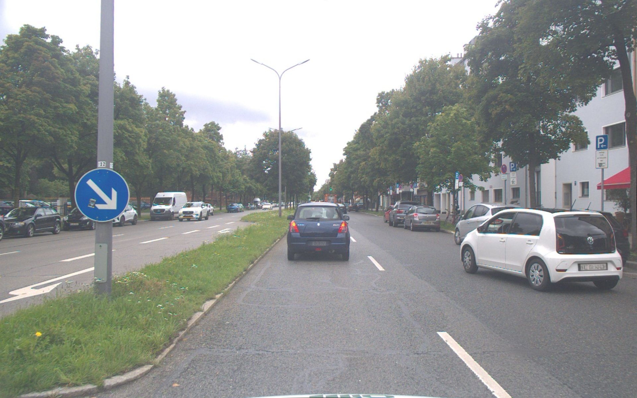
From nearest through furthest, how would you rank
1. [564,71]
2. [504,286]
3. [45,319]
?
[45,319], [504,286], [564,71]

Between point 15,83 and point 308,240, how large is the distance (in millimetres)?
23168

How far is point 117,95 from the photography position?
126 ft

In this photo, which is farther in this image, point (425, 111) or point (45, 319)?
point (425, 111)

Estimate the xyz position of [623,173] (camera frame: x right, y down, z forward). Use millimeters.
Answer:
(14752, -1035, 26320)

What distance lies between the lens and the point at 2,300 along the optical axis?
26.5 feet

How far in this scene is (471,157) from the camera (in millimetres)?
32814

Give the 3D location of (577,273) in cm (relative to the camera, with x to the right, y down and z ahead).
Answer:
(432, 125, 911)

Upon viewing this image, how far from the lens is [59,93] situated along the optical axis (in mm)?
30294

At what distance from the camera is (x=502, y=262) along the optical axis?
1089 centimetres

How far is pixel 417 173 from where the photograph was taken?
40.0 metres

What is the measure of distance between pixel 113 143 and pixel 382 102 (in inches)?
1211

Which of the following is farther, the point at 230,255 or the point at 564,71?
the point at 564,71

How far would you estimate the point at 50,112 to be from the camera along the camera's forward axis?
29354 mm

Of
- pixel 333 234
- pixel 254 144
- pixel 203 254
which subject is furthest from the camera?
pixel 254 144

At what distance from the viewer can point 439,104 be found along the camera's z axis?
3854 cm

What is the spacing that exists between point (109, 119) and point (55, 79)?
762 centimetres

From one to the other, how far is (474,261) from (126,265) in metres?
8.05

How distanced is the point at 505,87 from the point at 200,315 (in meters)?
16.8

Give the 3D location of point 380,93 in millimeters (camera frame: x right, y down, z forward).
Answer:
(5839, -10135, 55706)

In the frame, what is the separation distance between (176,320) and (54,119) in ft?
91.3

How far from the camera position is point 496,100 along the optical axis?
802 inches

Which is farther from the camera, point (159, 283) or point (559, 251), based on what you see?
point (559, 251)
